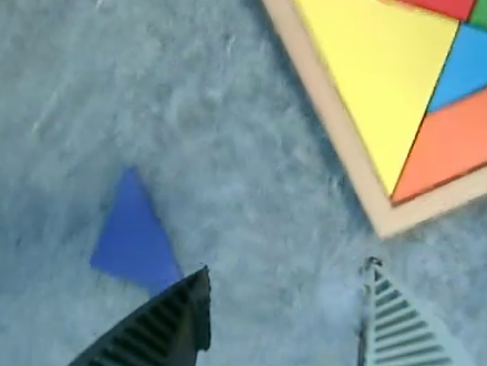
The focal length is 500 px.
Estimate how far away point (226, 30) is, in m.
0.20
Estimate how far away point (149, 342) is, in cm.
10.2
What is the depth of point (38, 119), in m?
0.22
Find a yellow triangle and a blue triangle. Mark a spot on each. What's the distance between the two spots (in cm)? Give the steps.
Yellow triangle: at (384, 47), depth ≈ 18.9 cm
Blue triangle: at (133, 248), depth ≈ 22.0 cm
Difference across the image ≈ 12.8 cm
Depth difference = 22.0 − 18.9 = 3.1 cm
Straight-line distance = √(difference across the image² + depth difference²) = √(12.8² + 3.1²) = 13.2 cm
